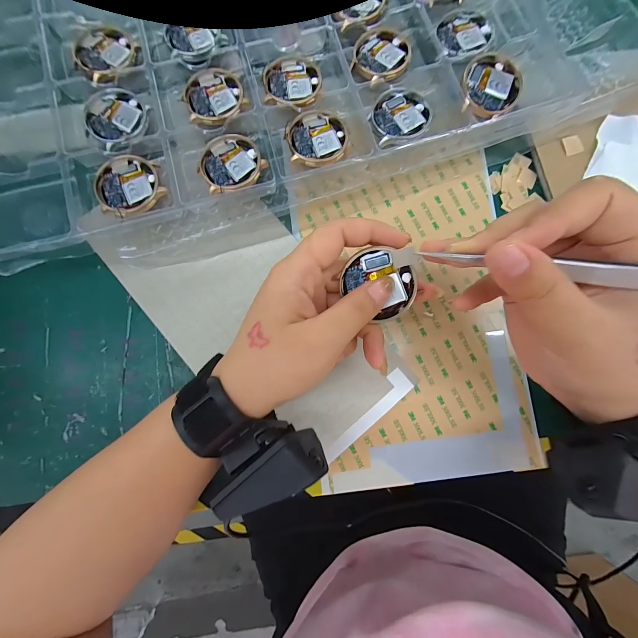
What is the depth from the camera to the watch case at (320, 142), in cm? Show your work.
Edge pixels: (285, 139), (348, 139)
True size across the line of sight ~ 4.7 cm
Apparent size = 348 - 285 = 63 px
Focal length ~ 280 px
Distance = focal length * true size / apparent size = 280 * 4.7 / 63 = 20.9 cm
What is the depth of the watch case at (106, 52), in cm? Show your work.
Edge pixels: (72, 55), (140, 55)
True size across the line of sight ~ 5.2 cm
Apparent size = 140 - 72 = 68 px
Distance = focal length * true size / apparent size = 280 * 5.2 / 68 = 21.4 cm
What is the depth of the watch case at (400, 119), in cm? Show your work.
Edge pixels: (372, 126), (428, 106)
True size across the line of sight ~ 4.6 cm
Apparent size = sqrt((428 - 372)**2 + (126 - 106)**2) = 59 px
Distance = focal length * true size / apparent size = 280 * 4.6 / 59 = 21.8 cm
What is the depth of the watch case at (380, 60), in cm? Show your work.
Edge pixels: (352, 57), (411, 57)
True size across the line of sight ~ 4.7 cm
Apparent size = 411 - 352 = 59 px
Distance = focal length * true size / apparent size = 280 * 4.7 / 59 = 22.3 cm
